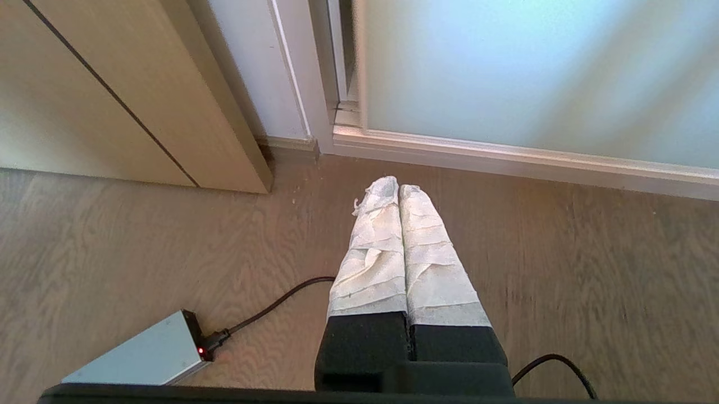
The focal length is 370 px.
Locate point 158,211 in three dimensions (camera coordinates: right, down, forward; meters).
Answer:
(-0.434, 0.008, 0.781)

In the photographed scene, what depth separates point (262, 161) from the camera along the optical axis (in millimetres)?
710

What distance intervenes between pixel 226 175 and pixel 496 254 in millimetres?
555

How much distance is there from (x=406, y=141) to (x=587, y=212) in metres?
0.410

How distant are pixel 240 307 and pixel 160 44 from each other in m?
0.471

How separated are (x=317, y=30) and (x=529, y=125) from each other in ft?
1.371

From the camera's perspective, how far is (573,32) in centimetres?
49.7

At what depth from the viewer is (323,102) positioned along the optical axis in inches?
26.63

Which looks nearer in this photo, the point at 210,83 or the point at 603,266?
the point at 210,83

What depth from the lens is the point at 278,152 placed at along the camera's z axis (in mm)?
809

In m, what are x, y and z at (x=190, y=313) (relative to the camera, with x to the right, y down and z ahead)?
(-0.314, 0.197, 0.673)

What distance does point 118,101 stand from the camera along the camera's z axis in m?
0.523

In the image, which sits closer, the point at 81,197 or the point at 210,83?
the point at 210,83

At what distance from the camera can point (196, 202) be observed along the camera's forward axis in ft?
2.582

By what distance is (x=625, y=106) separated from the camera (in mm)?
600

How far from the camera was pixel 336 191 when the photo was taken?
31.40 inches

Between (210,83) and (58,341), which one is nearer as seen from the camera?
(210,83)
